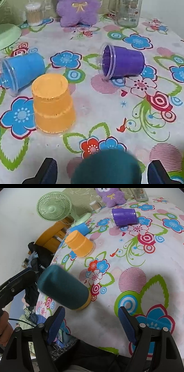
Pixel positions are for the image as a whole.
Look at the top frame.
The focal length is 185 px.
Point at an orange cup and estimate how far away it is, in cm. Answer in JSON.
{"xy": [53, 104], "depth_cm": 24.3}
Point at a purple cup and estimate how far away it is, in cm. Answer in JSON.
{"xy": [123, 60], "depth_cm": 33.9}
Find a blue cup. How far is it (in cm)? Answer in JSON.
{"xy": [21, 72], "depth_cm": 31.1}
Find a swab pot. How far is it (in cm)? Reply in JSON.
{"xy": [33, 14], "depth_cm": 51.4}
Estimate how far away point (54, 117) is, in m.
0.259
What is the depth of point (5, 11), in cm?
50.6
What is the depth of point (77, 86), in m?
0.364
